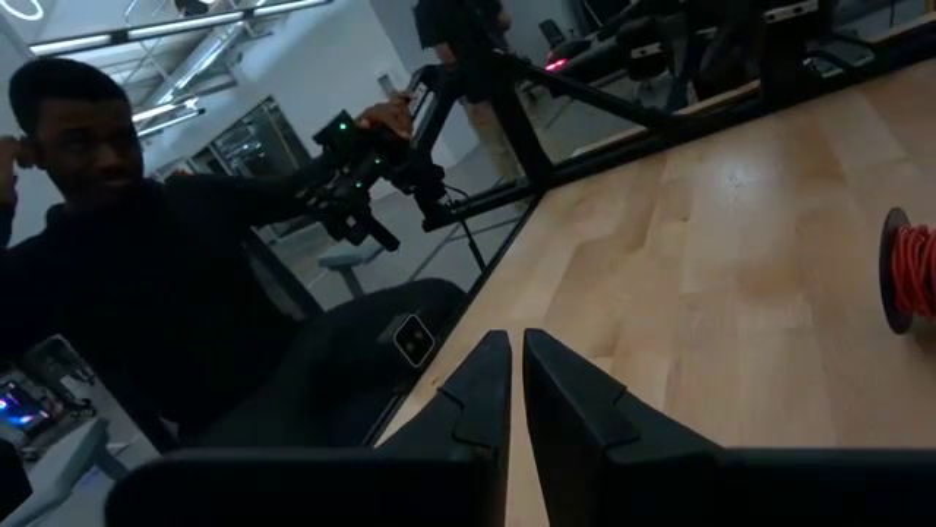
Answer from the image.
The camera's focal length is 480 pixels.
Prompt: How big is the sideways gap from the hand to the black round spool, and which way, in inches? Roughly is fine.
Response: From here, 9 in to the right.

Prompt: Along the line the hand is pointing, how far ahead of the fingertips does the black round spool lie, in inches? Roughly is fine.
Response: Close to 5 in.

